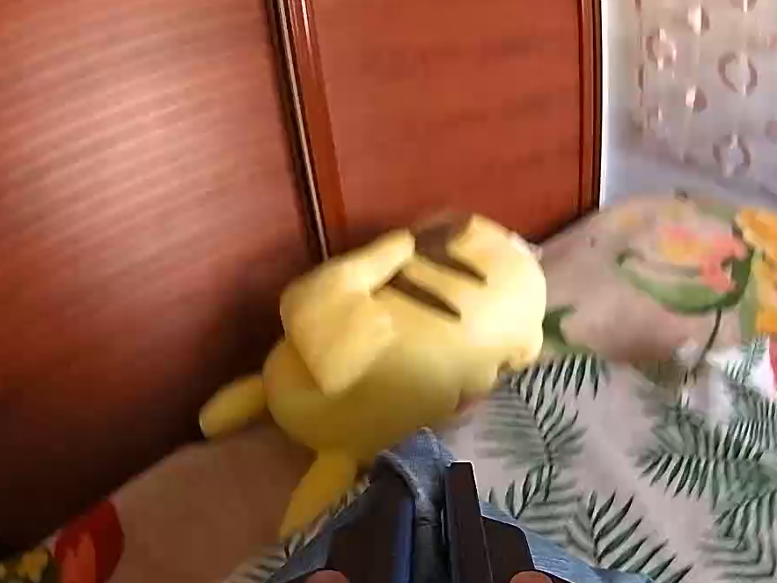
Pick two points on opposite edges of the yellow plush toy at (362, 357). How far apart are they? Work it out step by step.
Physical size ≈ 37.9 cm
Edge pixels: (274, 421), (524, 242)
Size in the image = √((524 - 274)² + (421 - 242)²) = 307 px
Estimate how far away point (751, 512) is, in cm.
28.5
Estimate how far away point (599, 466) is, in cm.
33.0
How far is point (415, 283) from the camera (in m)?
0.631
